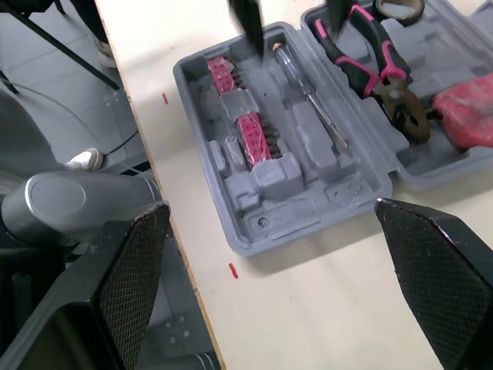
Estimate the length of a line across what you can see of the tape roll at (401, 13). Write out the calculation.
Actual size ~ 3.8 cm
Opposite edges: (378, 13), (422, 13)
Apparent size = 422 - 378 = 44 px
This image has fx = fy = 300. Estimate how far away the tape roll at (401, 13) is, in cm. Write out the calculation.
Distance from the camera = focal length * actual size / apparent size = 300 * 3.8 / 44 = 25.9 cm
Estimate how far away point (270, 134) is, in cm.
24.3
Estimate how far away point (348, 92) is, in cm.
24.1
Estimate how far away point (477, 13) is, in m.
0.251
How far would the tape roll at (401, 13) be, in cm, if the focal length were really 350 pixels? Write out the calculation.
Distance from the camera = focal length * actual size / apparent size = 350 * 3.8 / 44 = 30.2 cm
